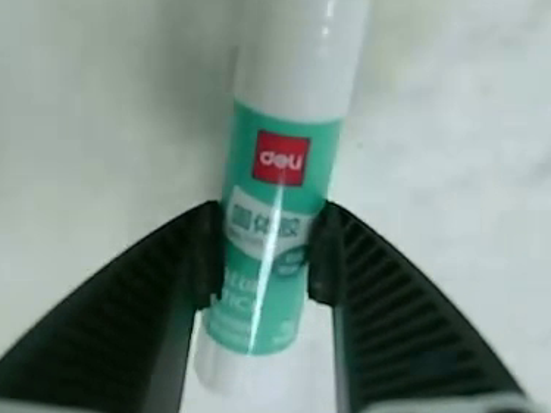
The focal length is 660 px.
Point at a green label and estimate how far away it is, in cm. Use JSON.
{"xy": [279, 163], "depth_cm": 12.0}
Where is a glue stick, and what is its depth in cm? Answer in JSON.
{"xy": [303, 28], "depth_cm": 11.0}
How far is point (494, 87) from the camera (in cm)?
14.5
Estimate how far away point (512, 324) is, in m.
0.169
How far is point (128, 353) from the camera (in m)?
0.090
